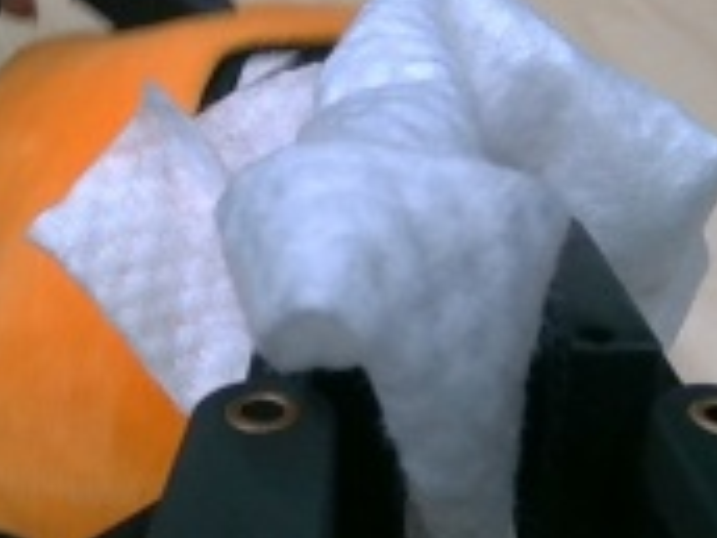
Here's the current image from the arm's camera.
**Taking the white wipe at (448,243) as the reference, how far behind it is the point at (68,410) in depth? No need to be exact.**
3 cm

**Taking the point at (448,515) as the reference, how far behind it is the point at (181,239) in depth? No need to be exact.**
2 cm

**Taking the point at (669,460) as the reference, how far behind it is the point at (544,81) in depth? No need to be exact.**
3 cm

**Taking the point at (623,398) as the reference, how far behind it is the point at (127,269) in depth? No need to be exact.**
3 cm

